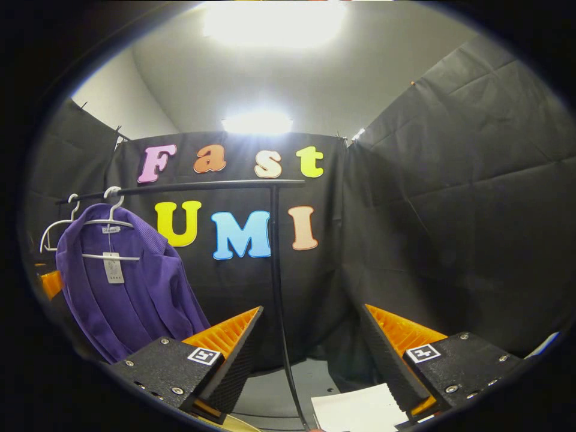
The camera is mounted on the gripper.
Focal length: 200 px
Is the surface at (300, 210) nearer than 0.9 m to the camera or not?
No.
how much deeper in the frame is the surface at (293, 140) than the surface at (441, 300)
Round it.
1.0 m.
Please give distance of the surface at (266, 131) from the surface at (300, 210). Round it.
0.8 m.
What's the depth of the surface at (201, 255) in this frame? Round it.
1.1 m.
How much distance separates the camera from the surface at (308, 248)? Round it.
1.2 m.
